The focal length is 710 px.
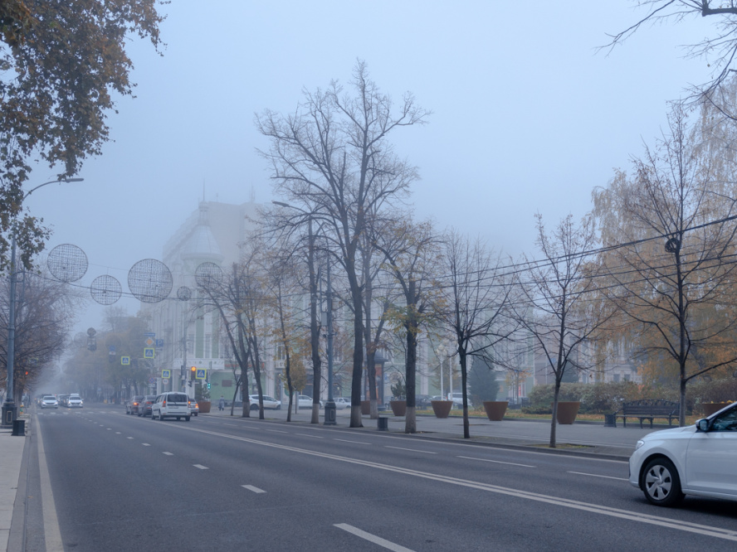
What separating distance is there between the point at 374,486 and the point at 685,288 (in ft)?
64.9

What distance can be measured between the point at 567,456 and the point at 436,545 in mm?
12015

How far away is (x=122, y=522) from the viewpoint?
29.7 feet

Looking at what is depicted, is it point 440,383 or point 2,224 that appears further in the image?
point 440,383

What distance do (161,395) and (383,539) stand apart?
1633 inches

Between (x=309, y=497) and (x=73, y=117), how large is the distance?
9.32 metres

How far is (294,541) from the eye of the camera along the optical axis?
7.63 metres

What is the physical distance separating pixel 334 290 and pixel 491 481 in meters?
28.3

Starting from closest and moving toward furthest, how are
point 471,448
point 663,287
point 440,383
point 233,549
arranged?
point 233,549, point 471,448, point 663,287, point 440,383

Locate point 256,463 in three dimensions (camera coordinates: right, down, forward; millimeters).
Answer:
(-2446, 4119, 15535)

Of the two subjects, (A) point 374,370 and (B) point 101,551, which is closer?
(B) point 101,551

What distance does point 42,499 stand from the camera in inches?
438

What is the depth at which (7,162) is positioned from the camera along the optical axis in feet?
47.3

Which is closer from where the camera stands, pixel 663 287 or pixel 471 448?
pixel 471 448

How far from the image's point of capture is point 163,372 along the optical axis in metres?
75.2

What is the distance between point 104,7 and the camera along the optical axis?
14.4 metres

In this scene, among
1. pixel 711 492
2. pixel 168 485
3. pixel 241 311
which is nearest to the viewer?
pixel 711 492

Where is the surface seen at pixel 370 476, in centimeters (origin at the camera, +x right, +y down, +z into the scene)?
(4, 369, 1303)

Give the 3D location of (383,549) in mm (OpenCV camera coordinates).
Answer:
(153, 2749, 7129)

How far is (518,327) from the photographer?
73.7 feet

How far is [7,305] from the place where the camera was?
1743 inches

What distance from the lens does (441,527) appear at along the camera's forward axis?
8.22 meters

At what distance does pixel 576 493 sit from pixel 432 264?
23543mm
